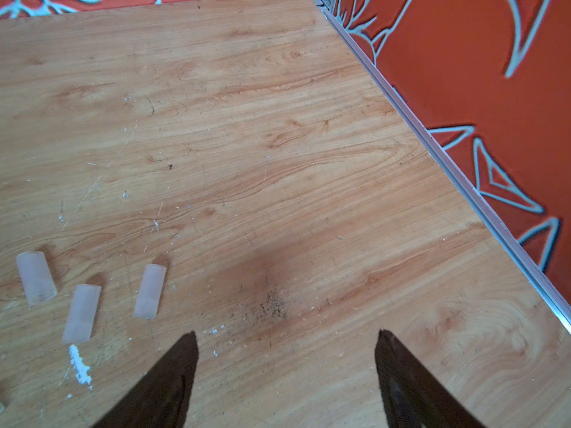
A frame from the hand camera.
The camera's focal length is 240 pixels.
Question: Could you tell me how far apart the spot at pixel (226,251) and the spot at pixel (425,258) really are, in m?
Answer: 0.189 m

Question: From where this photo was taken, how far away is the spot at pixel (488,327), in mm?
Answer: 211 mm

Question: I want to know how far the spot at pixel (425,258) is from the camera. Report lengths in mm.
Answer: 232 mm

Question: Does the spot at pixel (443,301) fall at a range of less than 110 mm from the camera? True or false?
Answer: False

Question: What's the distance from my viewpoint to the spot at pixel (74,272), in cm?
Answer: 19.5 cm

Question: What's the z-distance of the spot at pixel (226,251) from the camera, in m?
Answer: 0.214 m

